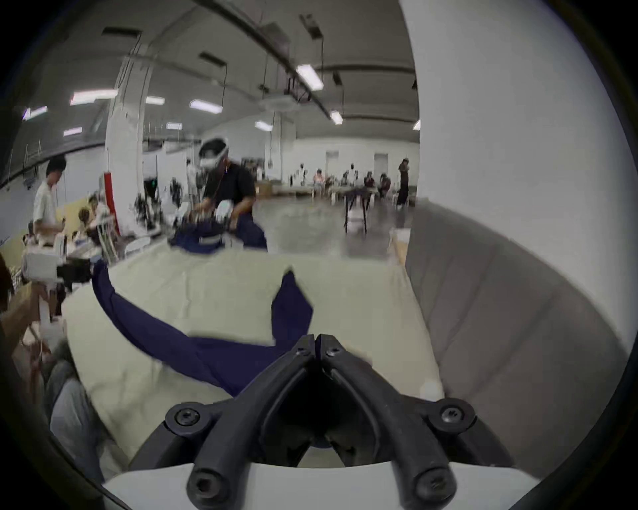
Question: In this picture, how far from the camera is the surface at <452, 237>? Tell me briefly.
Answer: The camera is separated from the surface at <452, 237> by 43 centimetres.

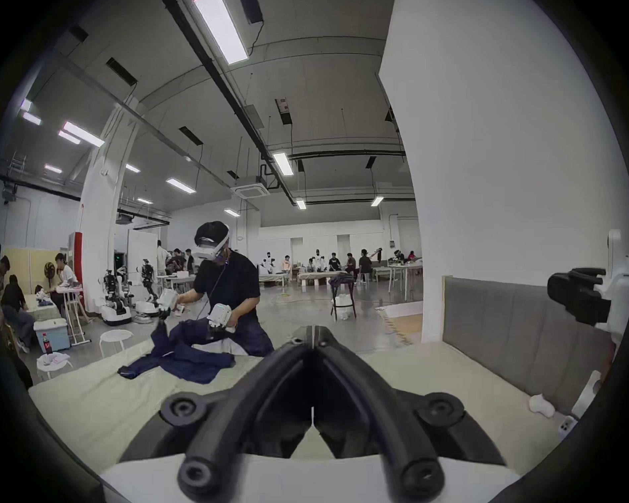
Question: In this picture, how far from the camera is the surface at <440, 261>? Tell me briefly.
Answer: The camera is separated from the surface at <440, 261> by 113 centimetres.

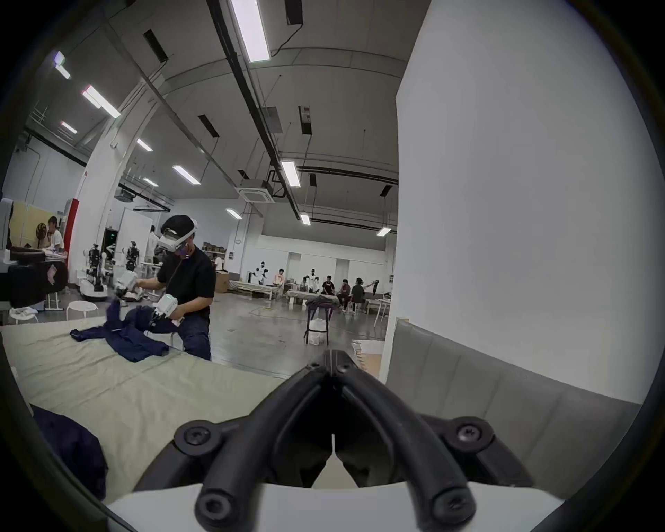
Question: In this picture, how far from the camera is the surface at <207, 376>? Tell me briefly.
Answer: The camera is separated from the surface at <207, 376> by 68 centimetres.

